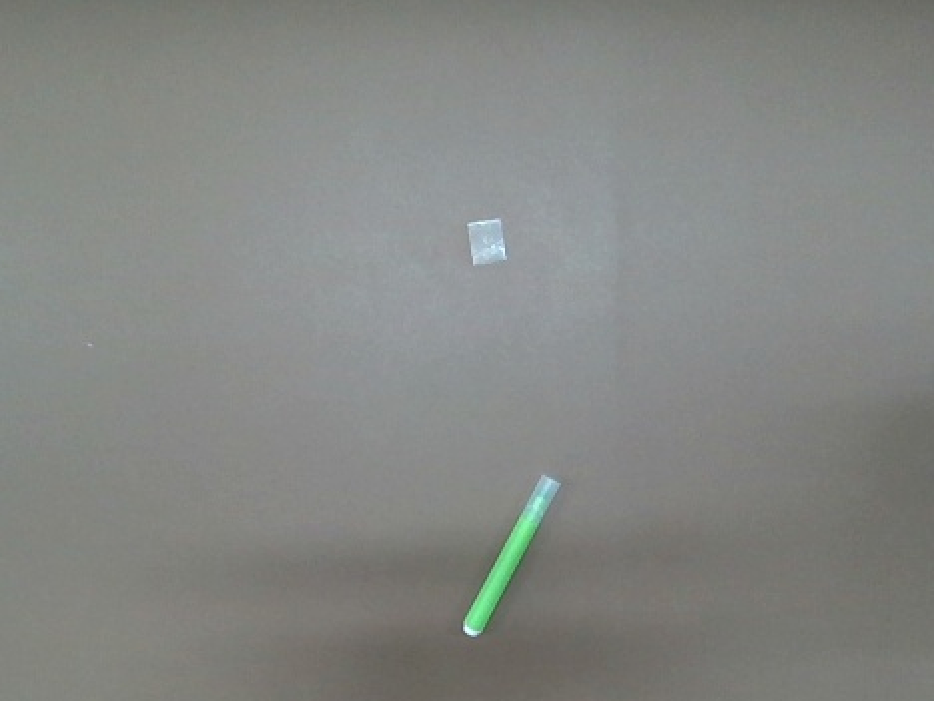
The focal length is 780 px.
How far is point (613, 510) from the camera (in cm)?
57.1
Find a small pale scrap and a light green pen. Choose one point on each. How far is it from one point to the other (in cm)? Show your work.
Small pale scrap: pixel (483, 230), depth ≈ 55.0 cm
Light green pen: pixel (523, 530), depth ≈ 56.4 cm
Offset in the image plane ≈ 21.6 cm
Depth offset = 56.4 − 55.0 = 1.4 cm
Distance = √(offset in the image plane² + depth offset²) = √(21.6² + 1.4²) = 21.6 cm
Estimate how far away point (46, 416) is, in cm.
57.9
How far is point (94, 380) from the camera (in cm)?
57.5
